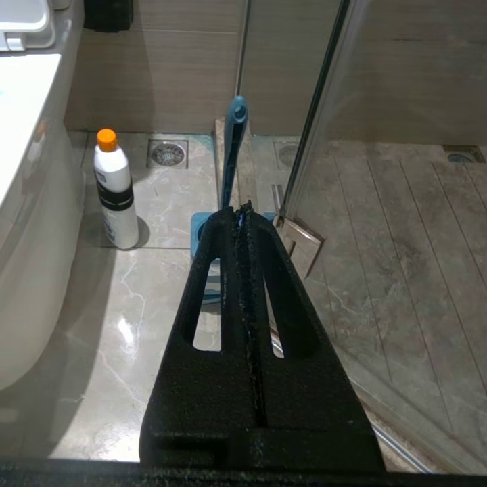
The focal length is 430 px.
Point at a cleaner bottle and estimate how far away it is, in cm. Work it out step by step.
Pixel: (114, 194)
Endpoints: (97, 191), (133, 185)
Apparent size = √((133 − 97)² + (191 − 185)²) = 36 px
Physical size ≈ 6.4 cm
Depth = focal length × physical size ÷ apparent size = 430 × 6.4 ÷ 36 = 76.4 cm
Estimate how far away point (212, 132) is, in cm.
108.4
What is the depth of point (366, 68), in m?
0.361
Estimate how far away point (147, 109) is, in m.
1.055
